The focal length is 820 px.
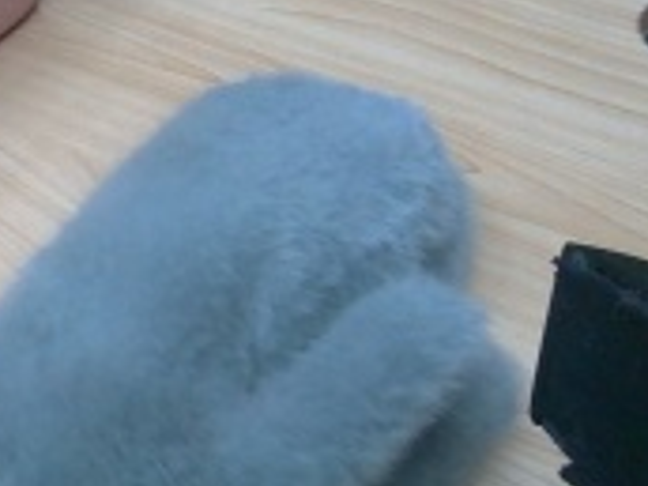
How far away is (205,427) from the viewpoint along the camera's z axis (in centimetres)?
16.6

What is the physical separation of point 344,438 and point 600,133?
0.547ft

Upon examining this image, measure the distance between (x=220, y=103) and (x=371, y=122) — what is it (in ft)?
0.13

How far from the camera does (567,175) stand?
0.922ft

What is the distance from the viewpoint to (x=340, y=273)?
0.20m

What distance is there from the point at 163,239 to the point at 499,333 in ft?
0.33

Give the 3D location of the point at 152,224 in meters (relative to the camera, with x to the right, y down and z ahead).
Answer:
(-0.041, -0.005, 0.194)

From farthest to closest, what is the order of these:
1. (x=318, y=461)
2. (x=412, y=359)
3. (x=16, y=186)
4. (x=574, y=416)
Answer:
(x=16, y=186) → (x=412, y=359) → (x=318, y=461) → (x=574, y=416)

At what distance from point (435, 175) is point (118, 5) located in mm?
191

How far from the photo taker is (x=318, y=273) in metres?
0.19

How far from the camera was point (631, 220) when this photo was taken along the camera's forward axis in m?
0.27

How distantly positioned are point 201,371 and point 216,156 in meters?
0.06

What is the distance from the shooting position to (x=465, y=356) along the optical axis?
0.622 feet

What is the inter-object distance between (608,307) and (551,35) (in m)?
0.26

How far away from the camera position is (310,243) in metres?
0.19

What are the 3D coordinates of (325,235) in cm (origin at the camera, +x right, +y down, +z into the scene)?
(0.0, -0.2, 19.6)

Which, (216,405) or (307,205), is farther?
(307,205)

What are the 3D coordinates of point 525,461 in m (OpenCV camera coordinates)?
(0.048, 0.054, 0.217)

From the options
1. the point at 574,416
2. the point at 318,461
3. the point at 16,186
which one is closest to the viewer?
the point at 574,416

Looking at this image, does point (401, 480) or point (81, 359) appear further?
point (401, 480)

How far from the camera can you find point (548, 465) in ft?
0.71

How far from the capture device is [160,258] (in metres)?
0.19

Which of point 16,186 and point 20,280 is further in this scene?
point 16,186
